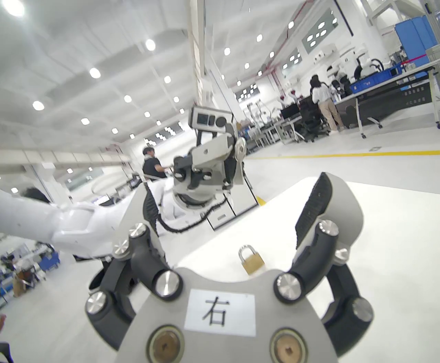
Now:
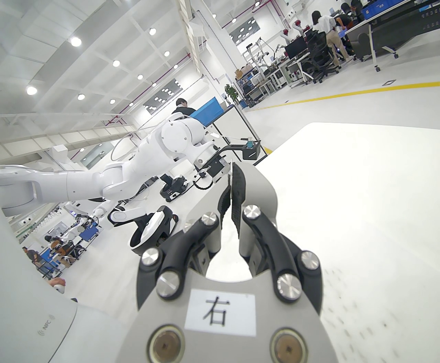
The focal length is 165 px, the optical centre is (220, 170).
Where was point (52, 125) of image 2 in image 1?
[47, 141]
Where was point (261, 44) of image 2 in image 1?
[260, 105]
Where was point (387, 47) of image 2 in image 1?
[372, 118]
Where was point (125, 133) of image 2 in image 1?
[118, 162]
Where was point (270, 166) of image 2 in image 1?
[265, 215]
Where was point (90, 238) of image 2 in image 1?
[48, 269]
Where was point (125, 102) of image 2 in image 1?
[127, 133]
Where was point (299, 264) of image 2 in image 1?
on the gripper
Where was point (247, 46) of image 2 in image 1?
[248, 105]
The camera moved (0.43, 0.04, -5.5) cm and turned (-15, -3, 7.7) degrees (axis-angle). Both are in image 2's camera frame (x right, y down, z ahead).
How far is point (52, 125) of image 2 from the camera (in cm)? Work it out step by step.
Match in image 1: (47, 141)
Lens distortion: too large to triangulate
Depth by eye ≈ 461.4 cm
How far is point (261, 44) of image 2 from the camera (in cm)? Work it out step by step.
Match in image 1: (260, 105)
Lens distortion: small
With the camera's turn undone = (260, 105) rotated by (15, 3, -7.7) degrees = (263, 40)
Parallax in y = 40 - 44 = -4 px, too small to triangulate
Depth by eye ≈ 589.1 cm
